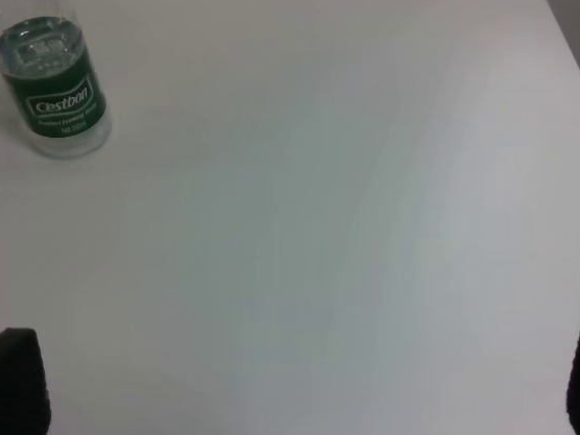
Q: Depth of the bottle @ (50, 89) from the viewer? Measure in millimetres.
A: Its depth is about 363 mm.
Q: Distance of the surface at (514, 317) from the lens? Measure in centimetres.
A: The camera is 35.6 cm from the surface at (514, 317).
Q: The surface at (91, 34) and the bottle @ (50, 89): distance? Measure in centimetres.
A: About 16.0 cm.
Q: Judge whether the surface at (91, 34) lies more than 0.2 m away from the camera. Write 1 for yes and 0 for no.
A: 1
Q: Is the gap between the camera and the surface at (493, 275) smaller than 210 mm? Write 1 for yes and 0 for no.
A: 0
